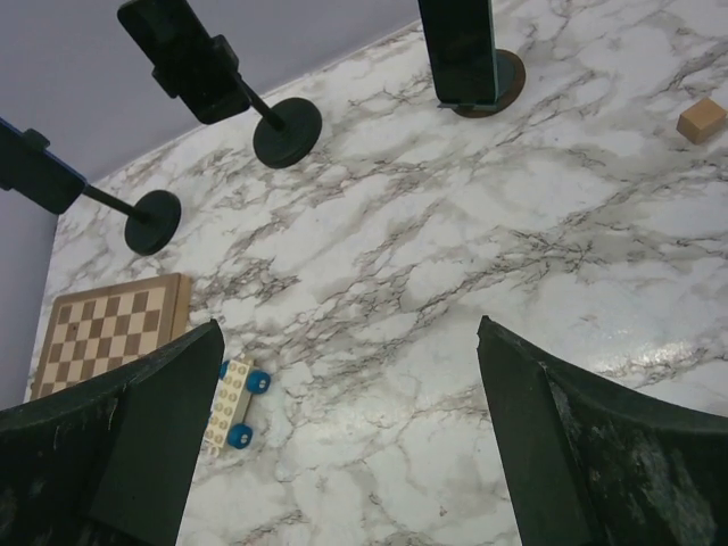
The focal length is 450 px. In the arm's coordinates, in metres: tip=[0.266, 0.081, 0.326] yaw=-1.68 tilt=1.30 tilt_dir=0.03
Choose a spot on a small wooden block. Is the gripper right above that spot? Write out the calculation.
Small wooden block: pixel (703, 118)
Where the gripper would land: (513, 414)
Error right in the image ~ 0.202 m
Error up in the image ~ 0.237 m
Image right, in the arm's axes = (cos(yaw), sin(yaw)) = (cos(-1.68), sin(-1.68)) = (-0.109, -0.994)
Image up, in the arm's axes = (-sin(yaw), cos(yaw)) = (0.994, -0.109)
Move = error right * image right + error up * image up = 0.202 * (-0.109, -0.994) + 0.237 * (0.994, -0.109) = (0.214, -0.227) m
Target = tip + move = (0.266, 0.081) + (0.214, -0.227) = (0.480, -0.146) m
Distance to move = sqrt(0.214**2 + (-0.227)**2) = 0.312 m
Lined up (within 0.02 m)? 0.312 >= 0.02, so no
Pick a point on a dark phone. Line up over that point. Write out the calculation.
Dark phone: pixel (196, 65)
Where the gripper would land: (513, 414)
Error right in the image ~ -0.249 m
Error up in the image ~ 0.358 m
Image right, in the arm's axes = (cos(yaw), sin(yaw)) = (cos(-1.68), sin(-1.68)) = (-0.109, -0.994)
Image up, in the arm's axes = (-sin(yaw), cos(yaw)) = (0.994, -0.109)
Move = error right * image right + error up * image up = -0.249 * (-0.109, -0.994) + 0.358 * (0.994, -0.109) = (0.383, 0.208) m
Target = tip + move = (0.266, 0.081) + (0.383, 0.208) = (0.649, 0.289) m
Distance to move = sqrt(0.383**2 + 0.208**2) = 0.436 m
Lined up already (within 0.02 m)? 0.436 >= 0.02, so no
